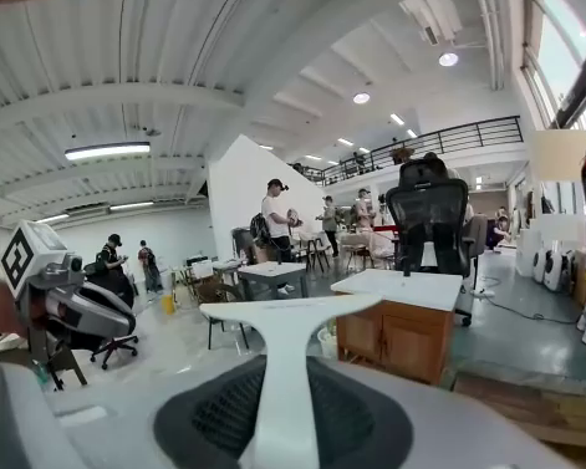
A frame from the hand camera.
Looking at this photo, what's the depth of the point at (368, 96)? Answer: 5.17 metres
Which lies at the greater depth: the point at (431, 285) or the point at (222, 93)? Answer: the point at (222, 93)
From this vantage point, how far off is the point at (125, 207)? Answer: 4.37 metres
